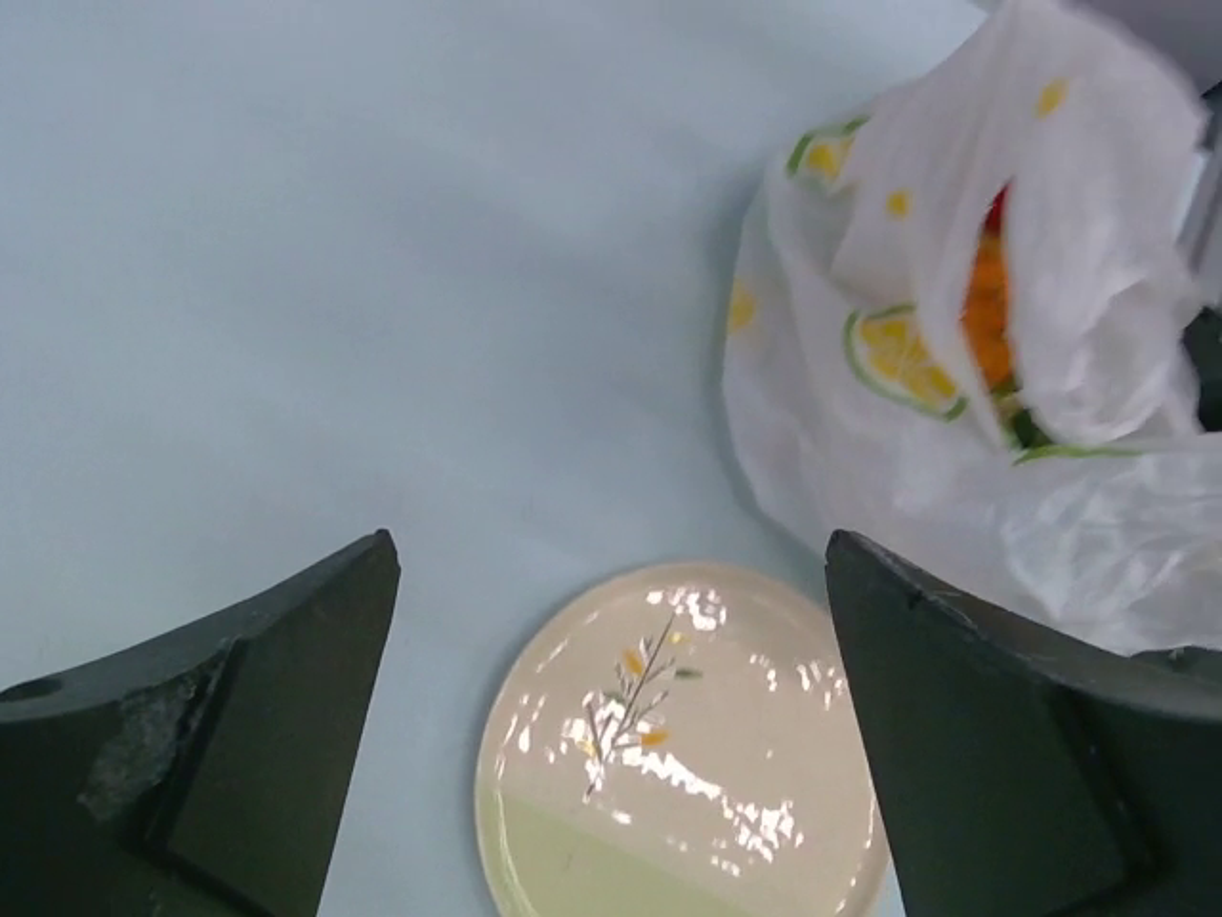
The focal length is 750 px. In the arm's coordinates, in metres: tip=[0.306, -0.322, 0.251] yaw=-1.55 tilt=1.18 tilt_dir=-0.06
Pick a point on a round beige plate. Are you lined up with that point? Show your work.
Round beige plate: at (673, 768)
Spot straight below the gripper: (530, 635)
Error right in the picture ≈ 0.071 m
Error up in the picture ≈ -0.062 m
Picture right, in the arm's axes = (cos(yaw), sin(yaw)) = (cos(-1.55), sin(-1.55)) = (0.021, -1.000)
Picture up, in the arm's axes = (-sin(yaw), cos(yaw)) = (1.000, 0.021)
Move = error right × picture right + error up × picture up = 0.071 × (0.021, -1.000) + (-0.062) × (1.000, 0.021) = (-0.061, -0.072) m
New position = tip + move = (0.306, -0.322) + (-0.061, -0.072) = (0.245, -0.394) m
Length of the move = √((-0.061)² + (-0.072)²) = 0.094 m
Lined up (within 0.02 m)? 0.094 ≥ 0.02, so no
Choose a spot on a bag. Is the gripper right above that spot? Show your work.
Bag: at (1028, 457)
Spot straight below the gripper: (530, 635)
Error right in the picture ≈ 0.172 m
Error up in the picture ≈ 0.055 m
Picture right, in the arm's axes = (cos(yaw), sin(yaw)) = (cos(-1.55), sin(-1.55)) = (0.021, -1.000)
Picture up, in the arm's axes = (-sin(yaw), cos(yaw)) = (1.000, 0.021)
Move = error right × picture right + error up × picture up = 0.172 × (0.021, -1.000) + 0.055 × (1.000, 0.021) = (0.059, -0.171) m
New position = tip + move = (0.306, -0.322) + (0.059, -0.171) = (0.365, -0.493) m
Length of the move = √(0.059² + (-0.171)²) = 0.181 m
Lined up (within 0.02 m)? 0.181 ≥ 0.02, so no
